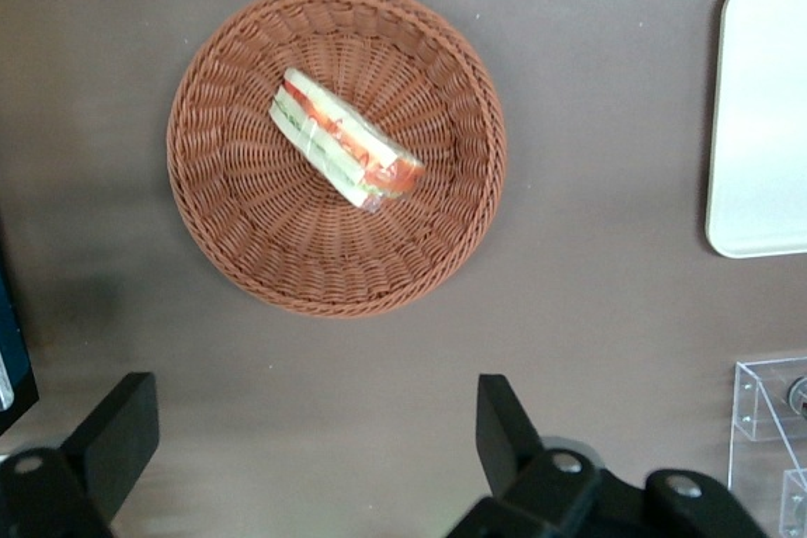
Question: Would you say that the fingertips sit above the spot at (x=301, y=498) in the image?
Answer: Yes

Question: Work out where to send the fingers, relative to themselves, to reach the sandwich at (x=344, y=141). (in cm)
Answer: Right by 0.0 centimeters; up by 6.0 centimeters; forward by 27.1 centimeters

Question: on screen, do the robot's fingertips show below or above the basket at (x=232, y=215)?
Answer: Below

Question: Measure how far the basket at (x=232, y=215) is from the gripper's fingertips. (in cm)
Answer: Around 38.1 centimeters

